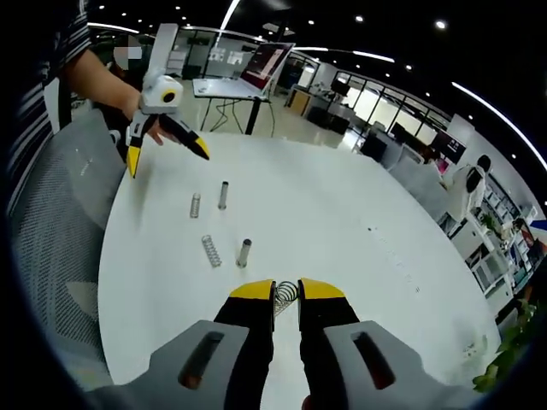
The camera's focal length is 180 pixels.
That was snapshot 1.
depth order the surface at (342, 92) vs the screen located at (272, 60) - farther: surface at (342, 92)
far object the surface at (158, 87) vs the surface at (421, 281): surface at (421, 281)
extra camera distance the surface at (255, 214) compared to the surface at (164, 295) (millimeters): 175
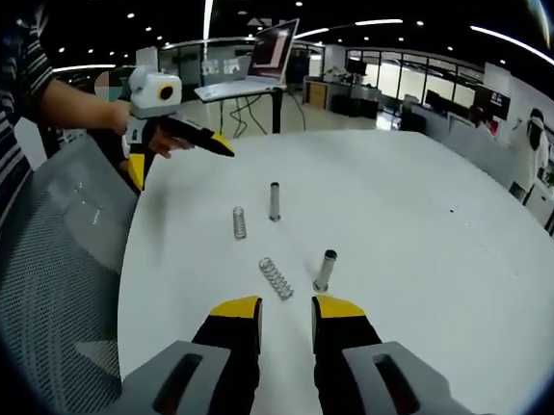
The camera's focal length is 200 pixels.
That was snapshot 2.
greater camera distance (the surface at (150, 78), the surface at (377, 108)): surface at (377, 108)
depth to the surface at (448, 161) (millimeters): 582
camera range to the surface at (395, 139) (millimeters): 683
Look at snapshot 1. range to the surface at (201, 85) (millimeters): 555
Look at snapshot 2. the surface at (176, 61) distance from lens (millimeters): 3676
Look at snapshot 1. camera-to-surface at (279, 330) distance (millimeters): 199
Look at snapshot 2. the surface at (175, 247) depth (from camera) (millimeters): 246
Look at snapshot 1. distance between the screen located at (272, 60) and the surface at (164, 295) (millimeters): 781
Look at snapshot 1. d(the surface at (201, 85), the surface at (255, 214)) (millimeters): 587
